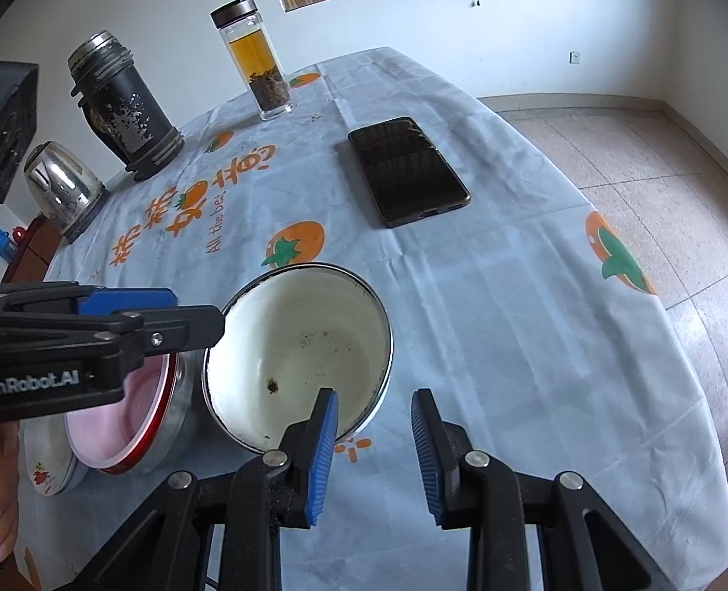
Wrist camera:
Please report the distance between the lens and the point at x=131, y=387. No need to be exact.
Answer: It's roughly 0.20 m from the lens.
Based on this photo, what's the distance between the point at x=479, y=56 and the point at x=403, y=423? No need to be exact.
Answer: 2.11 m
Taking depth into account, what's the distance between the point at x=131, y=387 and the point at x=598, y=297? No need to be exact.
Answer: Approximately 0.35 m.
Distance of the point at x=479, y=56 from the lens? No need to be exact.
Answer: I'd estimate 1.44 m.
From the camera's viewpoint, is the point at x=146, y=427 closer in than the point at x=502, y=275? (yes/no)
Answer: yes
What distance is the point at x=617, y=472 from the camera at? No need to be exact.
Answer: 0.12 m from the camera.
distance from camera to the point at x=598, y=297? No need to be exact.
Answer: 0.17 m, roughly.
